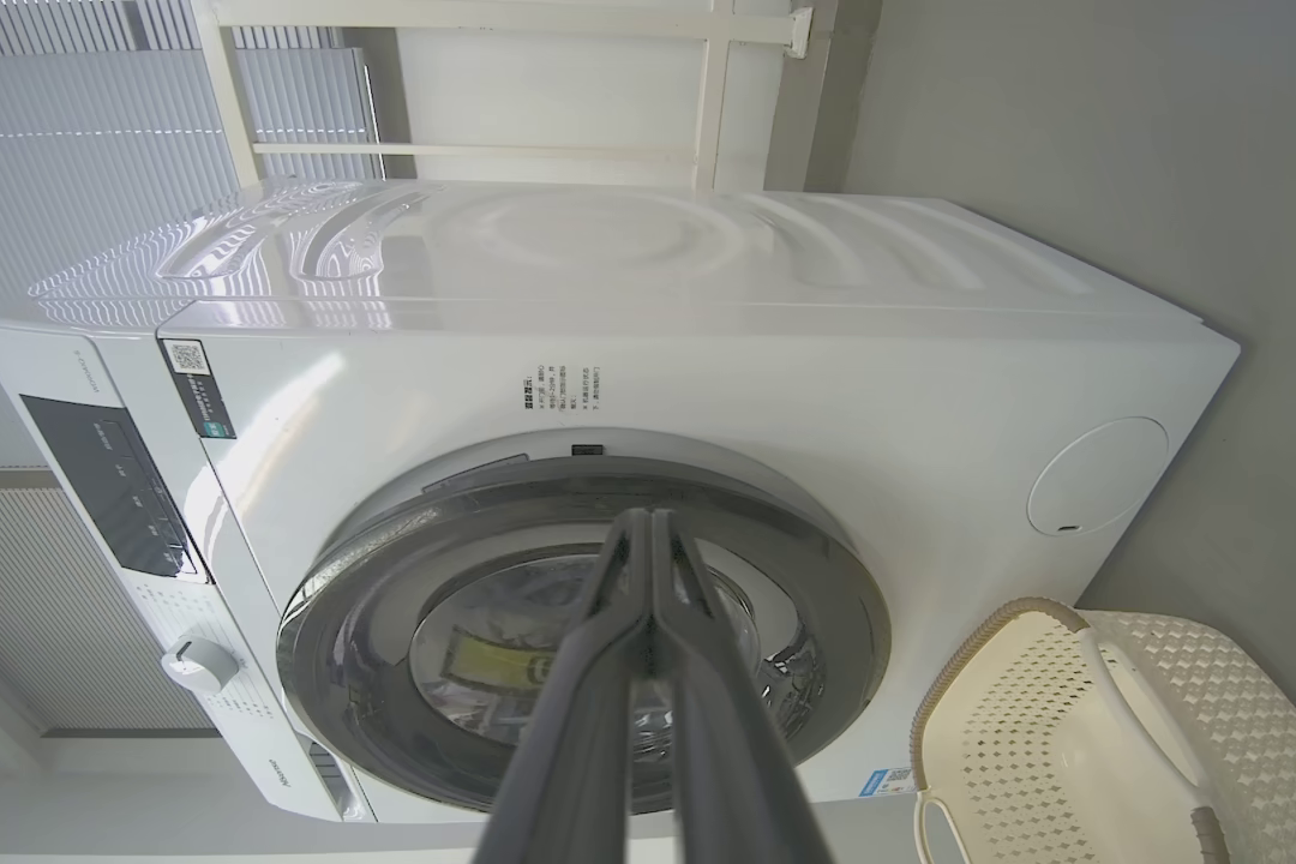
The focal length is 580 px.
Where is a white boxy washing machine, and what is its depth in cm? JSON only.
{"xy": [359, 388], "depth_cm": 33.7}
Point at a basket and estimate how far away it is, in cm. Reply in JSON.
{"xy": [1051, 757], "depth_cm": 52.6}
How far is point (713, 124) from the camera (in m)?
1.028
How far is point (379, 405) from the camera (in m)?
0.343
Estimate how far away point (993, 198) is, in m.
0.619
